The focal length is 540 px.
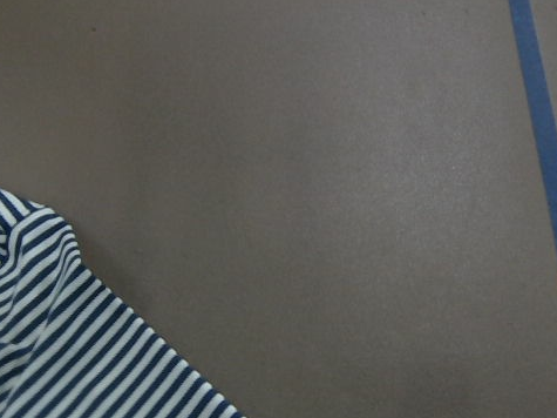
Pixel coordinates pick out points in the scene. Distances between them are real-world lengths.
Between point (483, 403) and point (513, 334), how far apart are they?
28 millimetres

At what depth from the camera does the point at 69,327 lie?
0.216m

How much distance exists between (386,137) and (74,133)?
0.476ft

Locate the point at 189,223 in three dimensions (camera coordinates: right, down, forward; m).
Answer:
(-0.038, 0.006, 0.234)

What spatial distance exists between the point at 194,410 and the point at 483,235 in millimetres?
131

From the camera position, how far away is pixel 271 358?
0.680ft

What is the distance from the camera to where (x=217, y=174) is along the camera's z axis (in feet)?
0.793

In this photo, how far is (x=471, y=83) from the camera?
247 millimetres

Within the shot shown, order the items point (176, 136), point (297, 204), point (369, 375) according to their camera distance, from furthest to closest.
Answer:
point (176, 136)
point (297, 204)
point (369, 375)

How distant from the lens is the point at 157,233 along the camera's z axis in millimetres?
234

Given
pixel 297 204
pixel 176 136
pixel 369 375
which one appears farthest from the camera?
pixel 176 136

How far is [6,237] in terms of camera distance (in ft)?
0.757

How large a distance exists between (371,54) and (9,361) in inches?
7.99

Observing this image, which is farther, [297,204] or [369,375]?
[297,204]

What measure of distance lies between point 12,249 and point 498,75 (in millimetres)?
227

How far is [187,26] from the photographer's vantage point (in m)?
0.278

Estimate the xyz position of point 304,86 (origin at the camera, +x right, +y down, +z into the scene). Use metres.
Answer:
(0.012, -0.058, 0.256)

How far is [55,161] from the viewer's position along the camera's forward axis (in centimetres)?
25.4

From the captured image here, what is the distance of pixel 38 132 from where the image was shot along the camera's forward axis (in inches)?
10.28

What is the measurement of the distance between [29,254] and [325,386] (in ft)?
0.424

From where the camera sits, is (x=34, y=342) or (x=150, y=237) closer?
(x=34, y=342)

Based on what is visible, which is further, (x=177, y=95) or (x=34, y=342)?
(x=177, y=95)

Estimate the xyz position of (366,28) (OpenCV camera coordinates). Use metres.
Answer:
(0.044, -0.089, 0.266)
